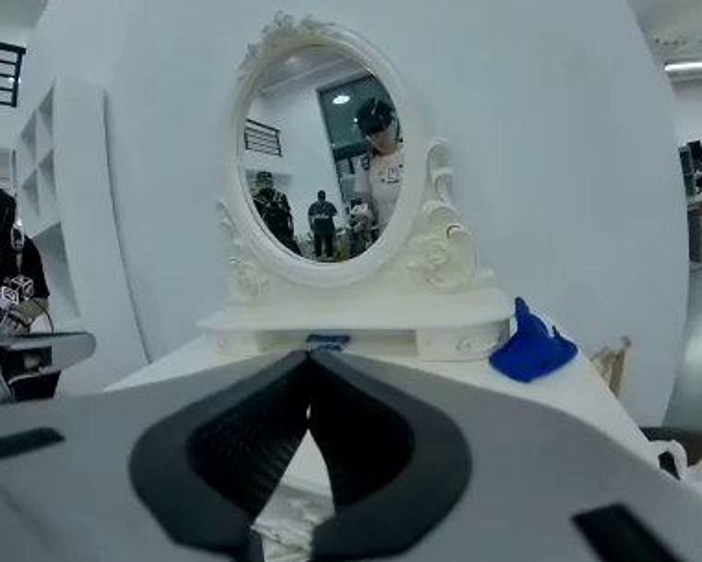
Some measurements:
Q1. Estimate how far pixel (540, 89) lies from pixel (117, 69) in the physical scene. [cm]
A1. Somewhere around 159.4 cm.

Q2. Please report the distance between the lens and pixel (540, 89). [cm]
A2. The camera is 45.6 cm from pixel (540, 89).

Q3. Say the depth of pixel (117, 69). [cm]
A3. 74.9 cm or so.

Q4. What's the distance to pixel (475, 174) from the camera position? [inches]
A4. Approximately 21.4 in.

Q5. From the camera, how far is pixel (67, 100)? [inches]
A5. 25.2 in, roughly.

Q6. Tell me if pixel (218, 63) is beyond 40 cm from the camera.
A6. yes

